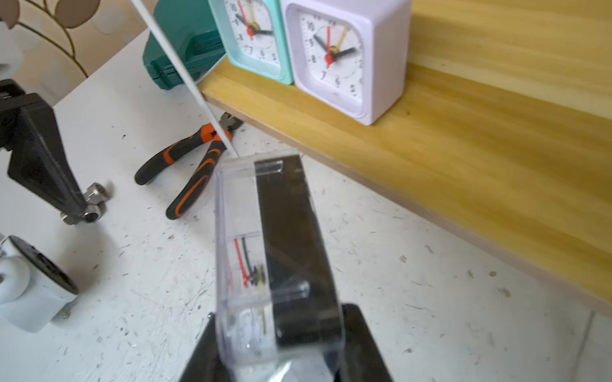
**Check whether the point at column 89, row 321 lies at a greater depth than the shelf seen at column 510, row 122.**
Yes.

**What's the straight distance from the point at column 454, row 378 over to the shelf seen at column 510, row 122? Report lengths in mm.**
The distance is about 185 mm.

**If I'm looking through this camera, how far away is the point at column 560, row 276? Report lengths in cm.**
The camera is 13.3 cm from the point at column 560, row 276.

